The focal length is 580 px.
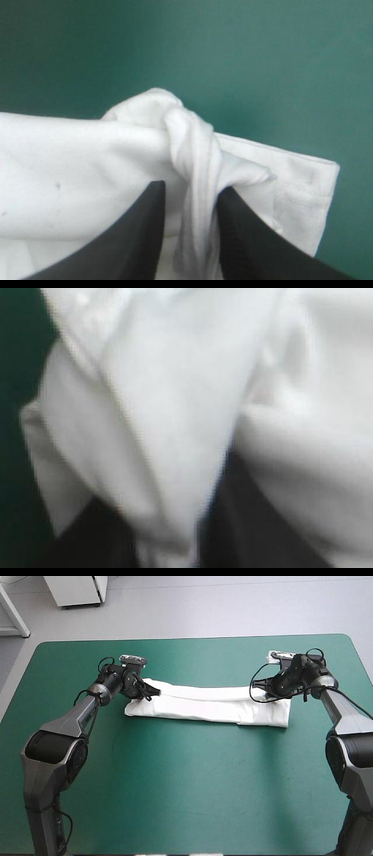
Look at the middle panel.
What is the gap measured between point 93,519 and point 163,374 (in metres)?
0.03

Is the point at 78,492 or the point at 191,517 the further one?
the point at 78,492

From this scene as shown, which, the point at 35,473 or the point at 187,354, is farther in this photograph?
the point at 35,473

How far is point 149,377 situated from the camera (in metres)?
0.10

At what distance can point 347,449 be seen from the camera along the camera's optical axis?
0.11 m

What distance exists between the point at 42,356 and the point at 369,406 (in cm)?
7.4

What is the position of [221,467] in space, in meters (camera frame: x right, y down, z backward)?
(0.006, 0.006, -0.098)

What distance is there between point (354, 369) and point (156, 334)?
42 mm

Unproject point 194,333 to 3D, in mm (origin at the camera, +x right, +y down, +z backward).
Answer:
(1, -16, -100)

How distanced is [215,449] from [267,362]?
0.083 feet

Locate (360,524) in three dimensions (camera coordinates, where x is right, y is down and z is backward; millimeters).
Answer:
(32, 17, -112)

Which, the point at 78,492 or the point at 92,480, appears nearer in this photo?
the point at 92,480

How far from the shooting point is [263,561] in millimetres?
82

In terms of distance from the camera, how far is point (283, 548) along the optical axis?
3.35 inches

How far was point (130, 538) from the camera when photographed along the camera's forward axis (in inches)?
3.55

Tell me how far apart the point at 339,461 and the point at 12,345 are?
0.08 metres

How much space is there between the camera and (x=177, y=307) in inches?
4.04

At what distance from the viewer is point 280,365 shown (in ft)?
0.37

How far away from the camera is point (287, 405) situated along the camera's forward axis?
113 mm

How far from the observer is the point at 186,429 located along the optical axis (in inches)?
3.73

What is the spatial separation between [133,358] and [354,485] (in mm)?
46
